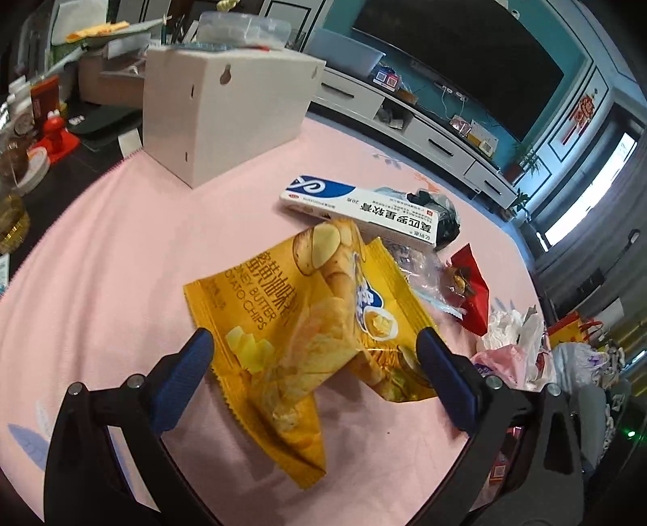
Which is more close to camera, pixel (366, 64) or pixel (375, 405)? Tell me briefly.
I'd say pixel (375, 405).
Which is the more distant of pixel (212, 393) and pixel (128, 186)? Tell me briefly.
Farther: pixel (128, 186)
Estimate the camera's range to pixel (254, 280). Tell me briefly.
Roughly 129 millimetres from the viewpoint.
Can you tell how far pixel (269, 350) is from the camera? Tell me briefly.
About 112 millimetres.
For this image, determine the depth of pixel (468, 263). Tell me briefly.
Maybe 203 millimetres.
